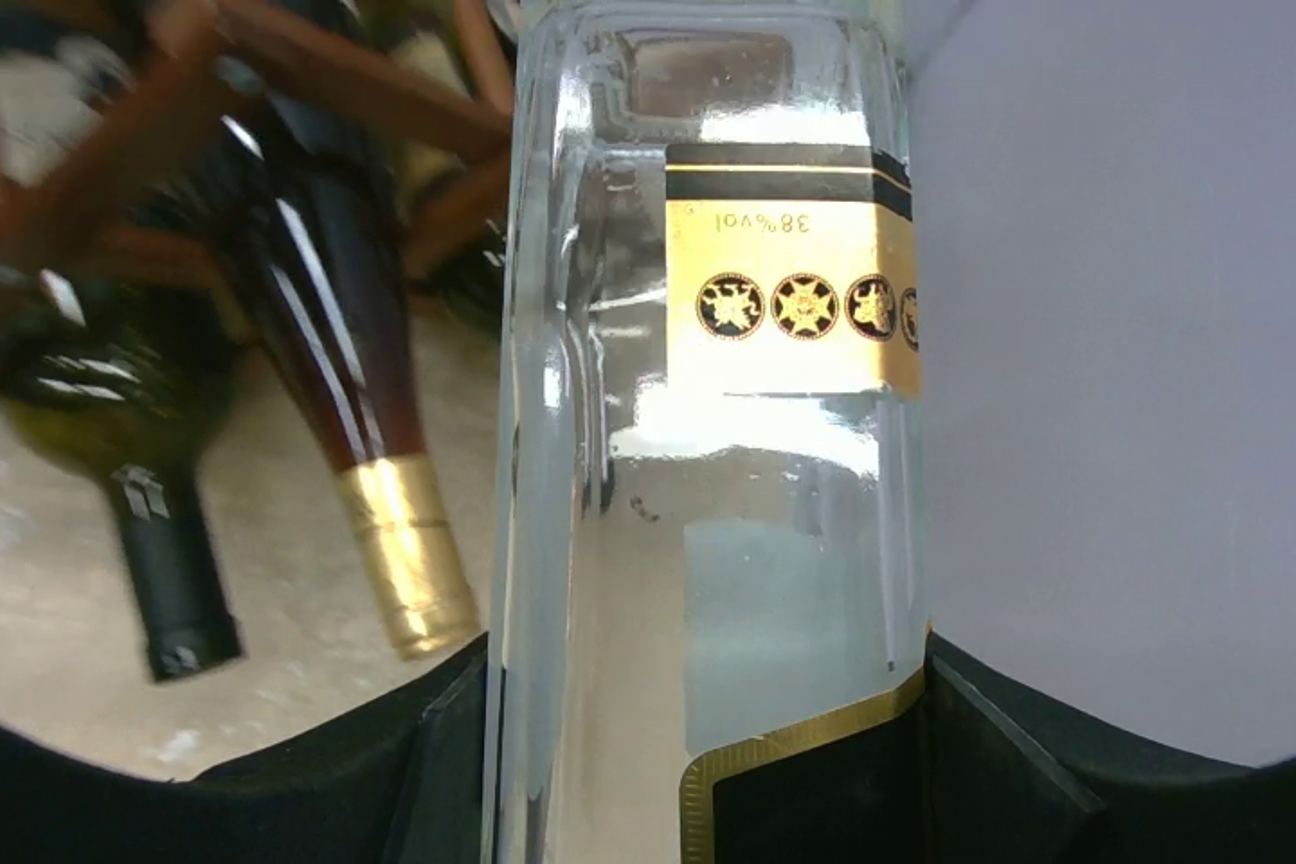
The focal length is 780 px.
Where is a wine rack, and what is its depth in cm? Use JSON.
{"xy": [236, 49], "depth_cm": 17.5}
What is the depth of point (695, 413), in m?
0.107
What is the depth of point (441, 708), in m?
0.092
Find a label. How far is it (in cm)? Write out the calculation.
Location: (792, 270)
Edge pixels: (792, 144), (792, 393)
Size in pixels = 393 - 144 = 249 px
True size ≈ 3.7 cm
Distance = focal length · true size / size in pixels = 780 · 3.7 / 249 = 11.6 cm
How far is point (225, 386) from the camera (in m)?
0.301
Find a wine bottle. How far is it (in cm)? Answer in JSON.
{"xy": [114, 377], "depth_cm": 27.0}
